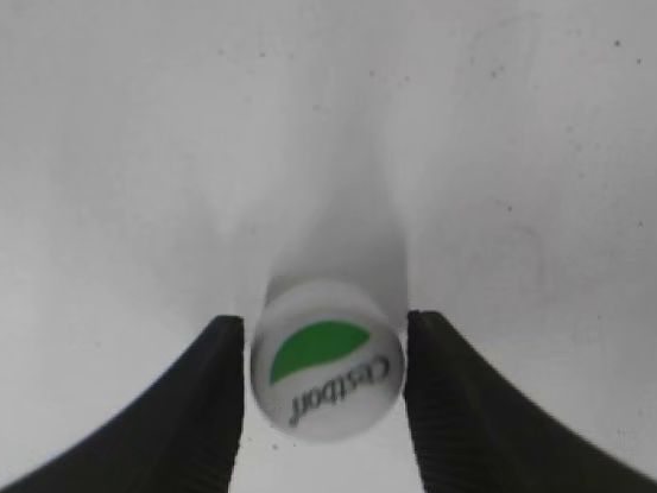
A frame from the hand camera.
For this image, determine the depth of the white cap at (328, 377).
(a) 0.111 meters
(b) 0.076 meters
(a)
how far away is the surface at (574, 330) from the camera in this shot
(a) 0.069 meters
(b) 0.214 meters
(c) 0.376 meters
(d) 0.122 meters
(d)
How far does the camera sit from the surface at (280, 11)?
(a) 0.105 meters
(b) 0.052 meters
(a)
